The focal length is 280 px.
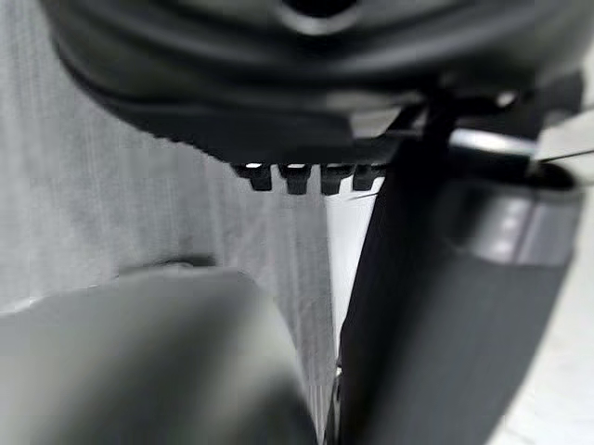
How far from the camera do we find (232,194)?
61.6 cm

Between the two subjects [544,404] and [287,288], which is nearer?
[544,404]

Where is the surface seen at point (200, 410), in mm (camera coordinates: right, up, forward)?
(-44, -71, 113)

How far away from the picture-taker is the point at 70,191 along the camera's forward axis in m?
0.50

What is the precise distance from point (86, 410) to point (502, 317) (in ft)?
0.46

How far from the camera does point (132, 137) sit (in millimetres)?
539

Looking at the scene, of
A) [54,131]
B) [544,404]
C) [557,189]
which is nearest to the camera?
[557,189]

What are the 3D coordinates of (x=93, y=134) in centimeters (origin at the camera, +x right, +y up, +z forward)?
(-40.5, 19.0, 52.0)

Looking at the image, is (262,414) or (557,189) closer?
(557,189)

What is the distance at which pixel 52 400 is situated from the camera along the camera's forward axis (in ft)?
0.36

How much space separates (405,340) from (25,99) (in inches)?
28.57

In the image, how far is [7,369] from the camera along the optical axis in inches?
4.96

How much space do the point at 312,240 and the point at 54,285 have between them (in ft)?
1.72

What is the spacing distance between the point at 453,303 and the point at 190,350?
0.486 feet

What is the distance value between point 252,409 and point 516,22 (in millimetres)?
145

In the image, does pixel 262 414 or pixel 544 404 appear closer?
pixel 262 414

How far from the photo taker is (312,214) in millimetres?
696

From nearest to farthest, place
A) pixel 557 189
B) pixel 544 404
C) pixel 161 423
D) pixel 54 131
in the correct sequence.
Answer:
pixel 557 189, pixel 161 423, pixel 544 404, pixel 54 131

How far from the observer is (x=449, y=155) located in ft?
0.14

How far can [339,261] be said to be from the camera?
0.67 m

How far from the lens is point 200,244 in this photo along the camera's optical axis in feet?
1.96

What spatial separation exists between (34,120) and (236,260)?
1.446 feet

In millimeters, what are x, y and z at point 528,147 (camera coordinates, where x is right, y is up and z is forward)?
(34, 14, 43)
